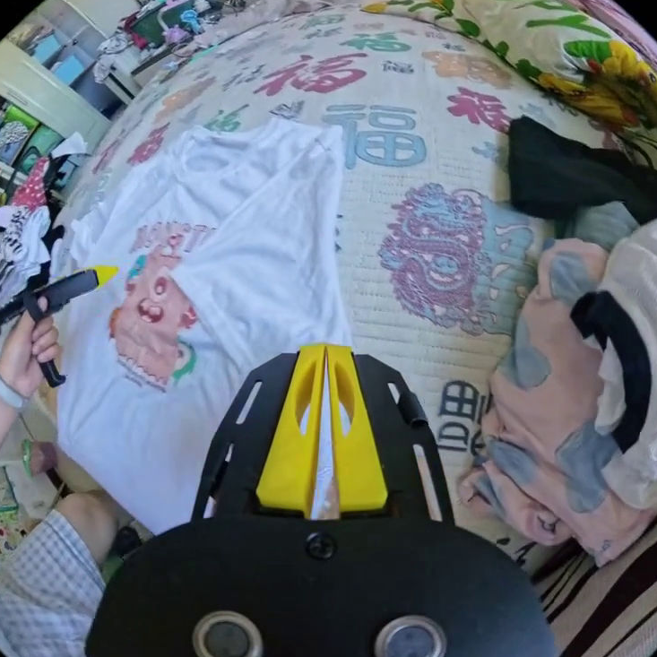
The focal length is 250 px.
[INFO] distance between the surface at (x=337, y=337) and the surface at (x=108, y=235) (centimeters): 42.9
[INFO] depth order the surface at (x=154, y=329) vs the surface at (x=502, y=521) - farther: surface at (x=154, y=329)
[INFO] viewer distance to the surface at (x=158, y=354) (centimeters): 25.7
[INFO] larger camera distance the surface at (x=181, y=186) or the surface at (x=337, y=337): surface at (x=181, y=186)
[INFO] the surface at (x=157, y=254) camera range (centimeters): 27.9
